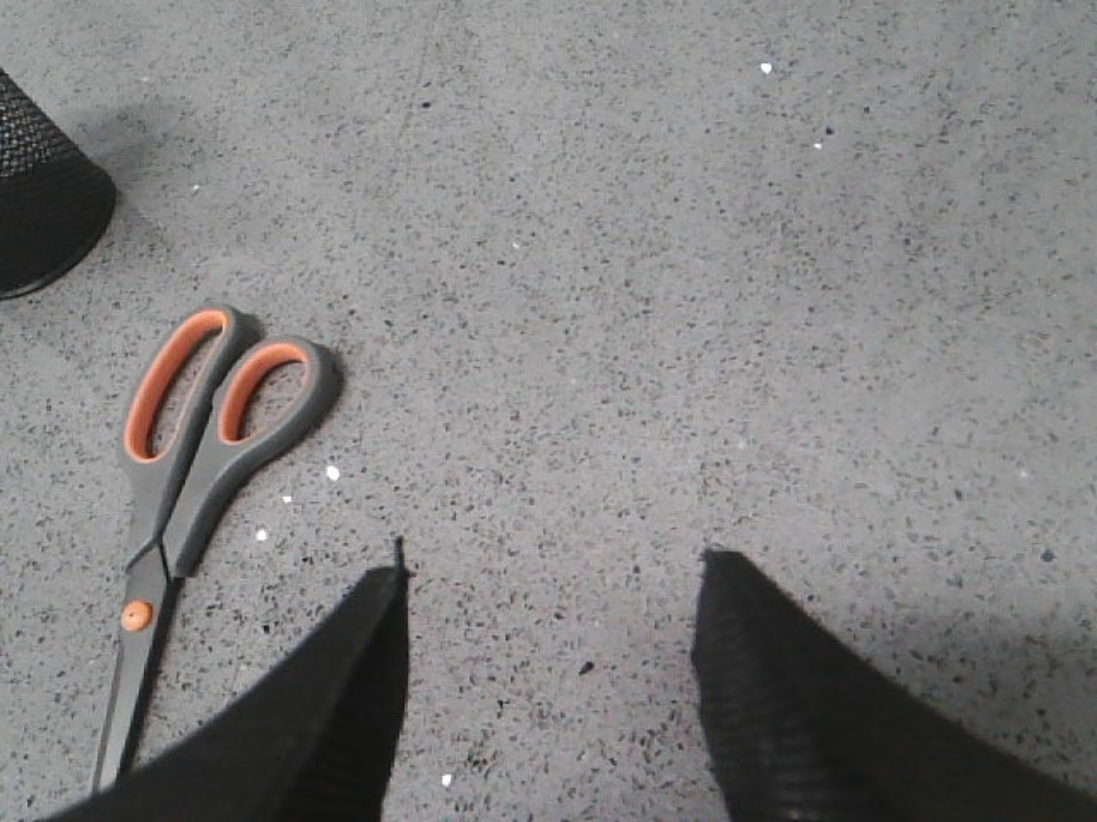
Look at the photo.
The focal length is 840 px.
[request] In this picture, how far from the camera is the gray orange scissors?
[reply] It's roughly 29.3 cm from the lens.
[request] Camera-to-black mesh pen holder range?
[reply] The black mesh pen holder sits about 37.2 cm away.
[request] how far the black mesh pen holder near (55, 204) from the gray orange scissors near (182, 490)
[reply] Roughly 16.7 cm in a straight line.
